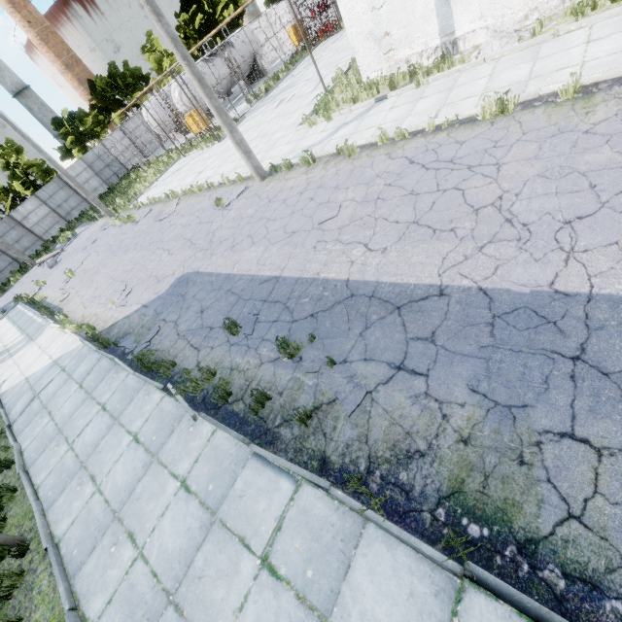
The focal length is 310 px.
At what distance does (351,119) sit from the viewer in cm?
1171

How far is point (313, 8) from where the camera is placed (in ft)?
89.7

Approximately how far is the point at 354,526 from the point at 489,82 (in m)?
10.6

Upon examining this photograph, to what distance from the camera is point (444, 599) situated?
9.15ft

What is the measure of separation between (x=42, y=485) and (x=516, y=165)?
1181 centimetres

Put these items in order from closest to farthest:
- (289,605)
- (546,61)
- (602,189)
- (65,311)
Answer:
(289,605)
(602,189)
(546,61)
(65,311)

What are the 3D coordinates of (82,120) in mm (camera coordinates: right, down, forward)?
(-24516, -20352, 33312)

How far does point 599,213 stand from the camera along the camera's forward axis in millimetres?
4445

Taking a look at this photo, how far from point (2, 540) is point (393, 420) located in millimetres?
7422

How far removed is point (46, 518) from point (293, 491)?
220 inches

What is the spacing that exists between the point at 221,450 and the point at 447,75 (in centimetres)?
1232

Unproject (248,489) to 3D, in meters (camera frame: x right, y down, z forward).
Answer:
(-0.88, 2.51, 4.38)

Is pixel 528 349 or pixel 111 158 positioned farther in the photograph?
pixel 111 158

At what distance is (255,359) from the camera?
238 inches

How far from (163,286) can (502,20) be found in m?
13.6

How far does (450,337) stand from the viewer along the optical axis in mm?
4363

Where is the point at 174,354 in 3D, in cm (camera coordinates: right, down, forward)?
(-330, 105, 752)

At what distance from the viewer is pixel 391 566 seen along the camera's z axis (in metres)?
3.11

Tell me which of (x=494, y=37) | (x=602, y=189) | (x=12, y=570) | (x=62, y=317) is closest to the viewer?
(x=602, y=189)

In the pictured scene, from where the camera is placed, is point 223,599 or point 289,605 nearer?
point 289,605

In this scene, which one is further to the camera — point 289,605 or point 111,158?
point 111,158

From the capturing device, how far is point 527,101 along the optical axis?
6977 millimetres

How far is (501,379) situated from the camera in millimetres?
3719
